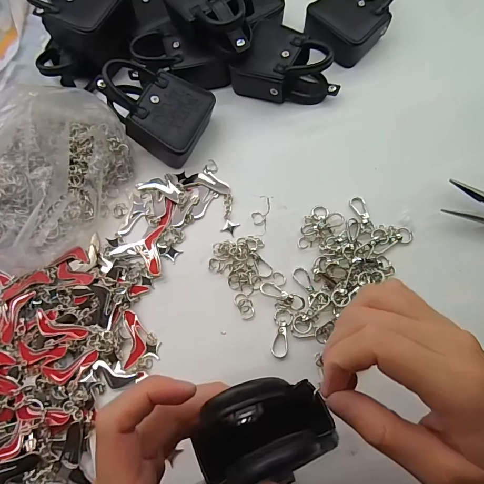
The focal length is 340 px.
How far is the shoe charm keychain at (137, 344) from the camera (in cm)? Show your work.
Edges: (128, 310), (127, 370)
True size ≈ 5.0 cm
Size in the image = √((128 - 127)² + (370 - 310)²) = 60 px
Depth = focal length · true size / size in the image = 340 · 5.0 / 60 = 28.3 cm
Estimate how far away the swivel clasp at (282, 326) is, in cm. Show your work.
Edges: (285, 308), (277, 358)
True size ≈ 4.2 cm
Size in the image = √((285 - 277)² + (358 - 308)²) = 51 px
Depth = focal length · true size / size in the image = 340 · 4.2 / 51 = 28.0 cm
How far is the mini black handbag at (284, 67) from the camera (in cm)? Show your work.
Edges: (230, 62), (332, 62)
True size ≈ 10.6 cm
Size in the image = 332 - 230 = 102 px
Depth = focal length · true size / size in the image = 340 · 10.6 / 102 = 35.3 cm
